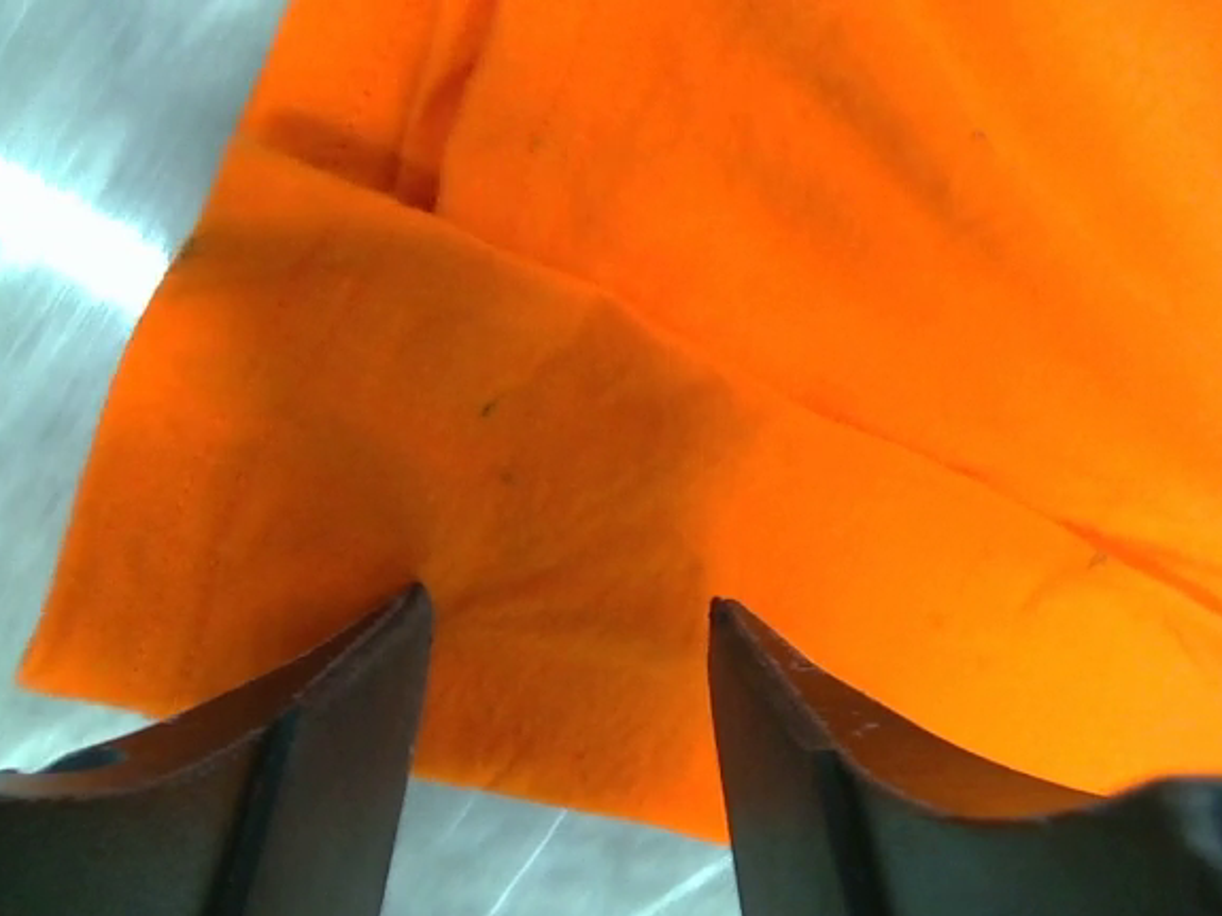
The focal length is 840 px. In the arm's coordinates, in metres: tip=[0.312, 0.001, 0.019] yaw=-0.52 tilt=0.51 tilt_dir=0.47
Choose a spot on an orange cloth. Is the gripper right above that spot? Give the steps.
Orange cloth: at (859, 319)
Going straight down, the gripper lands at: (557, 597)
Gap right in the picture ≈ 0.054 m
Gap up in the picture ≈ 0.048 m
Picture right, in the arm's axes = (cos(yaw), sin(yaw)) = (cos(-0.52), sin(-0.52)) = (0.868, -0.497)
Picture up, in the arm's axes = (-sin(yaw), cos(yaw)) = (0.497, 0.868)
Move = gap right * picture right + gap up * picture up = 0.054 * (0.868, -0.497) + 0.048 * (0.497, 0.868) = (0.071, 0.015) m
Goal = tip + move = (0.312, 0.001) + (0.071, 0.015) = (0.383, 0.016) m
Length of the move = sqrt(0.071^2 + 0.015^2) = 0.073 m
Lined up (within 0.02 m)? 0.073 >= 0.02, so no
